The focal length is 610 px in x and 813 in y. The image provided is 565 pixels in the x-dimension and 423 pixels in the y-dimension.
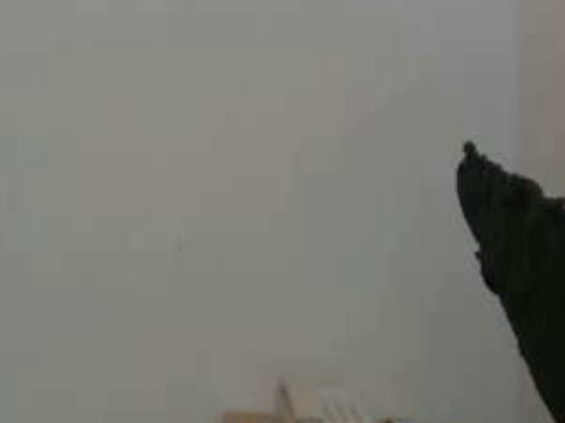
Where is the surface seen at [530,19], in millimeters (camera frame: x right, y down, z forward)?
(506, -303, 1357)

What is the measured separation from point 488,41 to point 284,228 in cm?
51.8

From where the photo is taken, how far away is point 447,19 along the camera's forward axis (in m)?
1.33

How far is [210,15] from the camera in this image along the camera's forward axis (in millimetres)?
1258

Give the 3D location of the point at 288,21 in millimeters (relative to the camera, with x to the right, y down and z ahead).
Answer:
(10, -300, 1284)

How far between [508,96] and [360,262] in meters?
0.40

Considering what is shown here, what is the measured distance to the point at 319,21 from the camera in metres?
1.29

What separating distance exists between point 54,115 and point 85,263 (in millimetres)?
242

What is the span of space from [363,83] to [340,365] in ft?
1.44

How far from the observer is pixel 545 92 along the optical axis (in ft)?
4.45

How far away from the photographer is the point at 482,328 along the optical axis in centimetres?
132.6

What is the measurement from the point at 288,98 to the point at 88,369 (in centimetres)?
59.1

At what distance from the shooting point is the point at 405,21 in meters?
1.32

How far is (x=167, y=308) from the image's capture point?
48.34 inches

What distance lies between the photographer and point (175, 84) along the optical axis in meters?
1.24

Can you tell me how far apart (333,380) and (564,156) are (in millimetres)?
588

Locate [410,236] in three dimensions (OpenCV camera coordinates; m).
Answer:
(0.255, 0.037, 1.310)

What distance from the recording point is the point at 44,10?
119.9 centimetres
